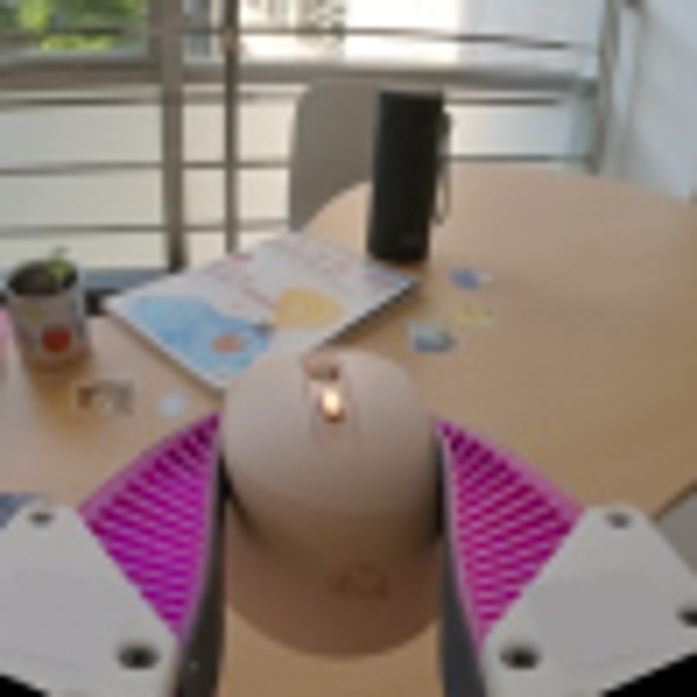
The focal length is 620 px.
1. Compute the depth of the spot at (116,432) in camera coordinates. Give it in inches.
Approximately 18.8 in
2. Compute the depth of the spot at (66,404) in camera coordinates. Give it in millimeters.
Approximately 496 mm
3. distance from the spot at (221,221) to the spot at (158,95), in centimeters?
Approximately 45.7 cm
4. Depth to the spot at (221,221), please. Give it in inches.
Approximately 76.0 in
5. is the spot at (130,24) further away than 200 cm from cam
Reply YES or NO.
NO
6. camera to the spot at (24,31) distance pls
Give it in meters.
Approximately 1.482 m
